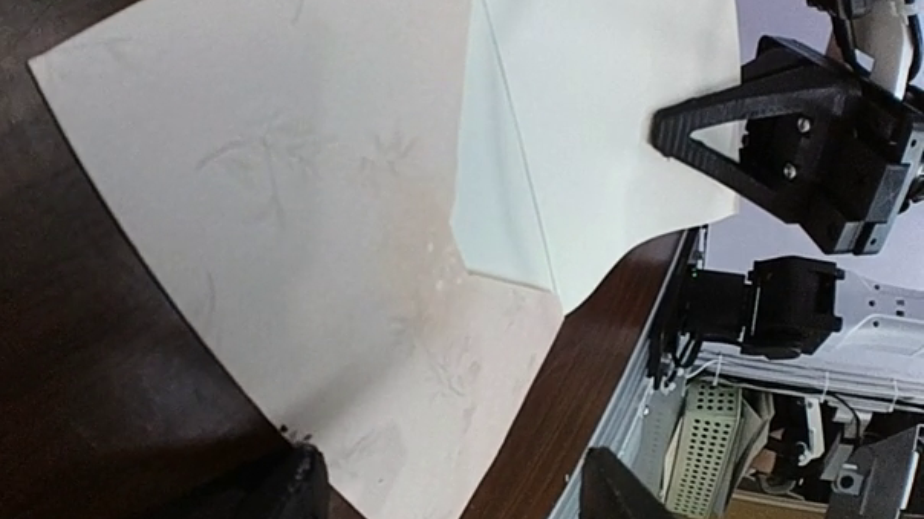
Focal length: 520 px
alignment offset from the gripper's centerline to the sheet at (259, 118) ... Left by 3.2 cm, up by 6.7 cm
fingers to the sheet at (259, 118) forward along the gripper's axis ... 1.5 cm
